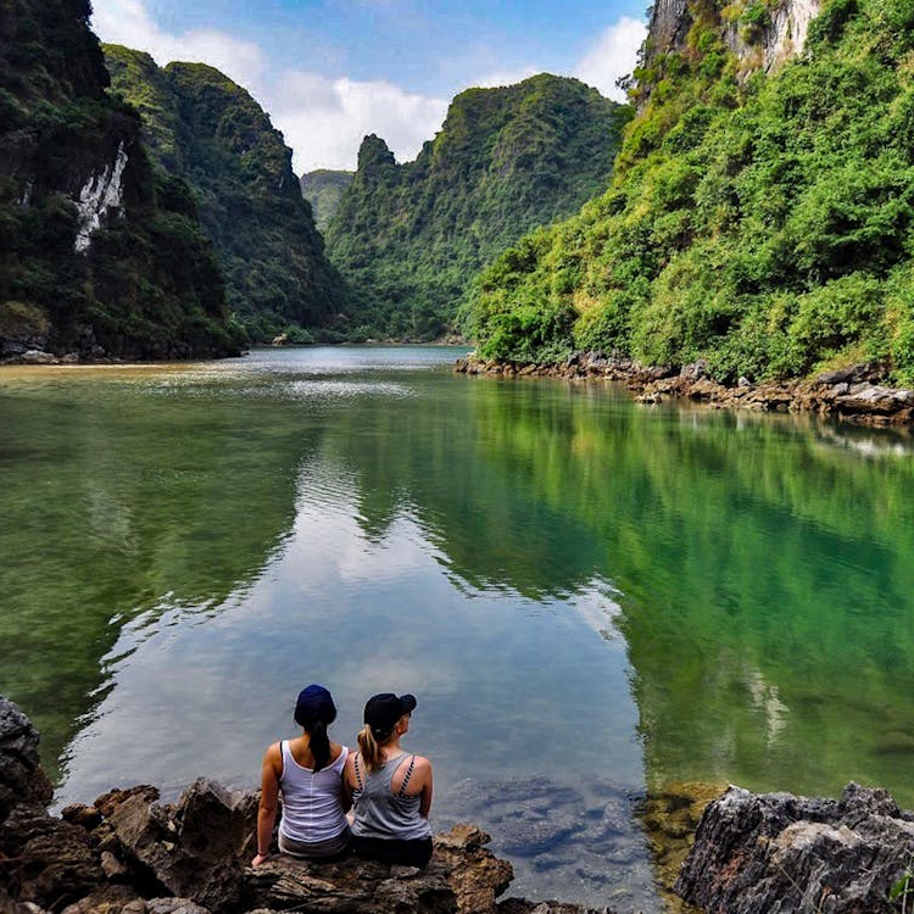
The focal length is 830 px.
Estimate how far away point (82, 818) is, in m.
5.012
